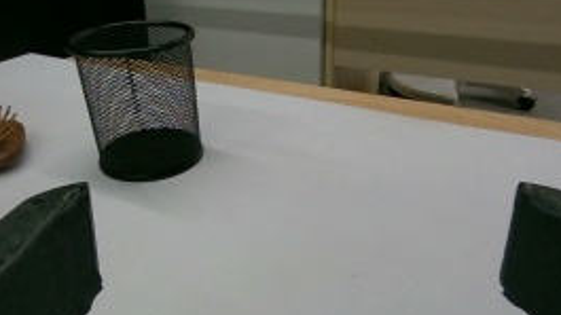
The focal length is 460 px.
Need the cup at (x=132, y=53)'s length.
[A] 0.509 m
[B] 0.252 m
[C] 0.125 m
C
How wide should I open the fingers to get around the cup at (x=132, y=53)?
[A] 0.039 m
[B] 0.276 m
[C] 0.144 m
[D] 0.075 m
D
Checking: how far is the cup at (x=132, y=53) from my camera right now?
[A] 0.066 m
[B] 0.032 m
[C] 0.291 m
[D] 0.139 m
C
